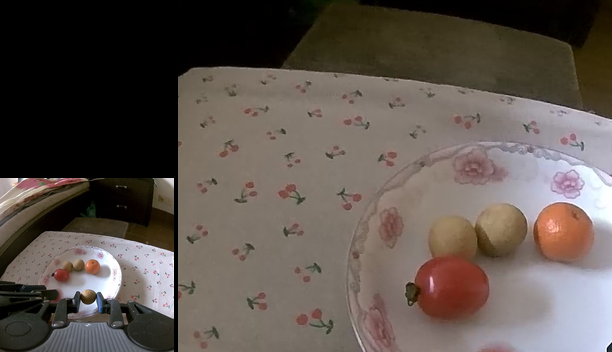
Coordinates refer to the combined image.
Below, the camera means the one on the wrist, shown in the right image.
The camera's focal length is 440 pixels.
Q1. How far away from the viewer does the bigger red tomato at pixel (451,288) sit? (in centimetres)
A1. 19.4 cm or so.

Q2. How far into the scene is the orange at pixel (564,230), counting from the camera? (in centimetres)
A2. Somewhere near 22.1 cm.

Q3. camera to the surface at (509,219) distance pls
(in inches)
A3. 8.9 in.

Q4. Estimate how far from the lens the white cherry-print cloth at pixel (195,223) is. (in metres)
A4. I'd estimate 0.251 m.

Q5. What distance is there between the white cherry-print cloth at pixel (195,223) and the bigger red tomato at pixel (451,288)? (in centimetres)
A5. The distance is about 16.2 cm.

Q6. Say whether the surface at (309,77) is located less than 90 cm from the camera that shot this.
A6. yes

